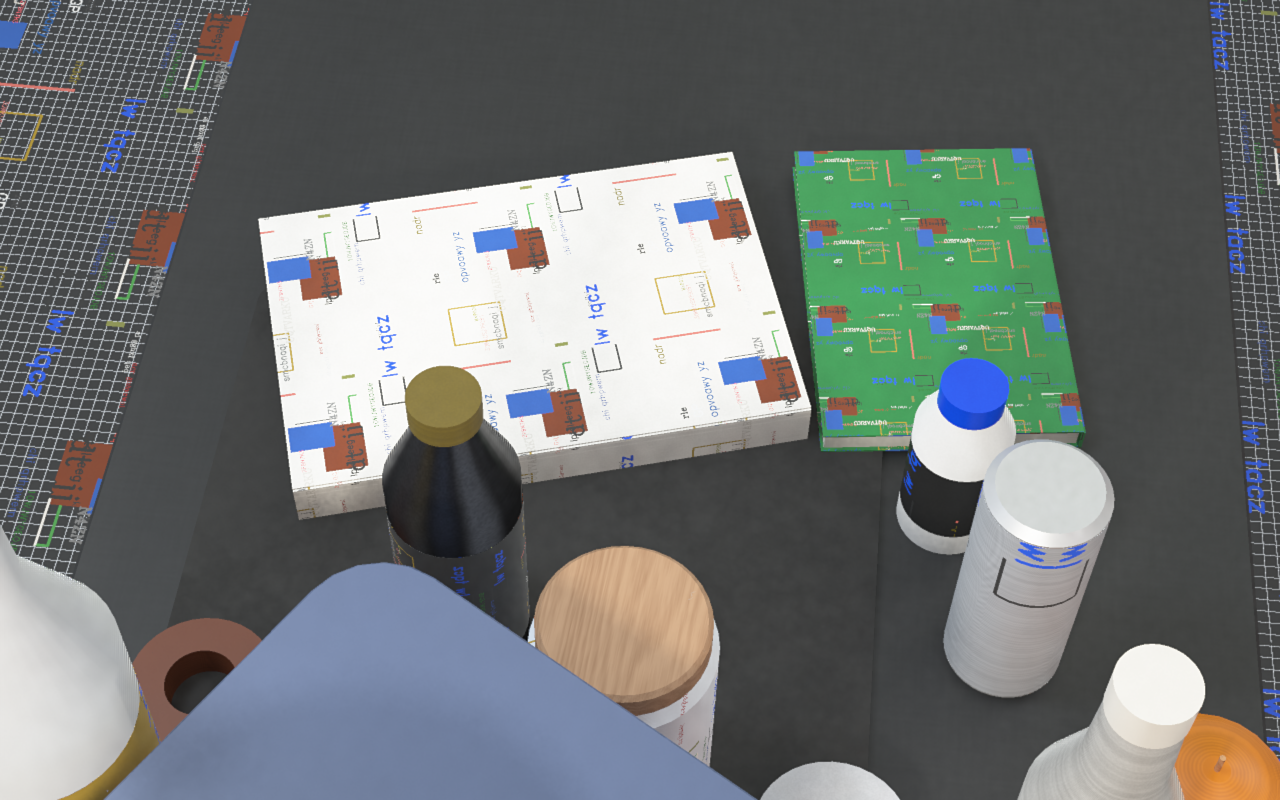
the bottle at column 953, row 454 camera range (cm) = 92.9
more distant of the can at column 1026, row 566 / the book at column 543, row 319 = book
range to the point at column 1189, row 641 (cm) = 96.2
